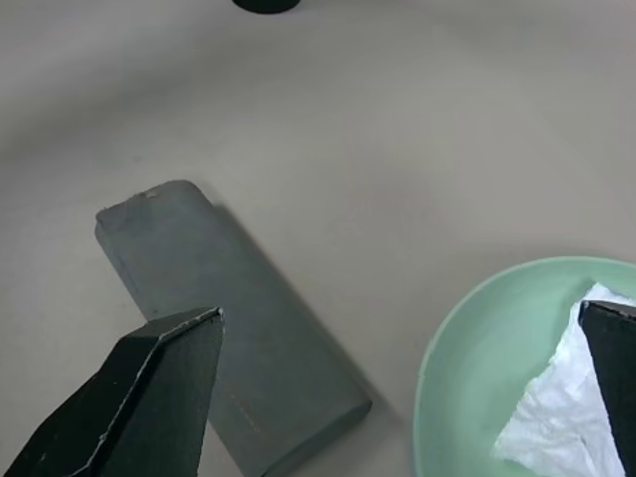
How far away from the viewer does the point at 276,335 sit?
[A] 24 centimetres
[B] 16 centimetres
A
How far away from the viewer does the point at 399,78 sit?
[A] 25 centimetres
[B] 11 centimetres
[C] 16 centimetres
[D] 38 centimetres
D
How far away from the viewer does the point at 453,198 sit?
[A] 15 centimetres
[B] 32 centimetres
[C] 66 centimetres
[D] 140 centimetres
B
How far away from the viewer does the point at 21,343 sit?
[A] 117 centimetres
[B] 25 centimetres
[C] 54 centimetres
B
